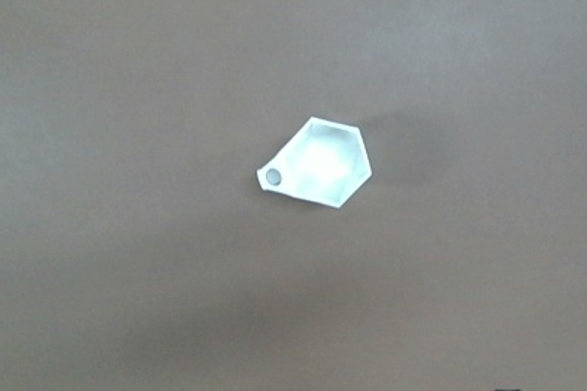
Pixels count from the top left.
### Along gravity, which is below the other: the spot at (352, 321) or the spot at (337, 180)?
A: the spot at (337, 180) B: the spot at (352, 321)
B

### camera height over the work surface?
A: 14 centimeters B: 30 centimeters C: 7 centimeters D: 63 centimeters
D

